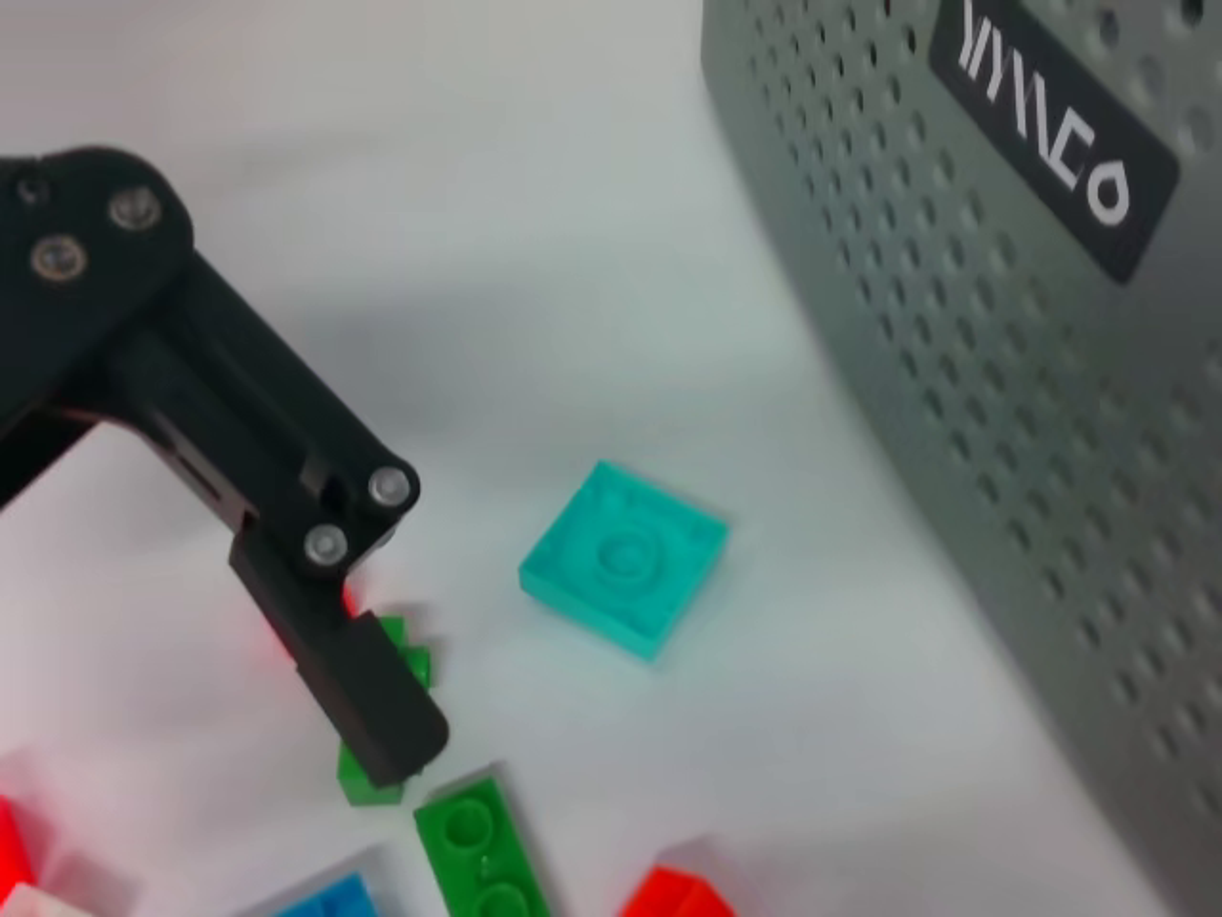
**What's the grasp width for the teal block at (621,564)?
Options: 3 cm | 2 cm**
3 cm

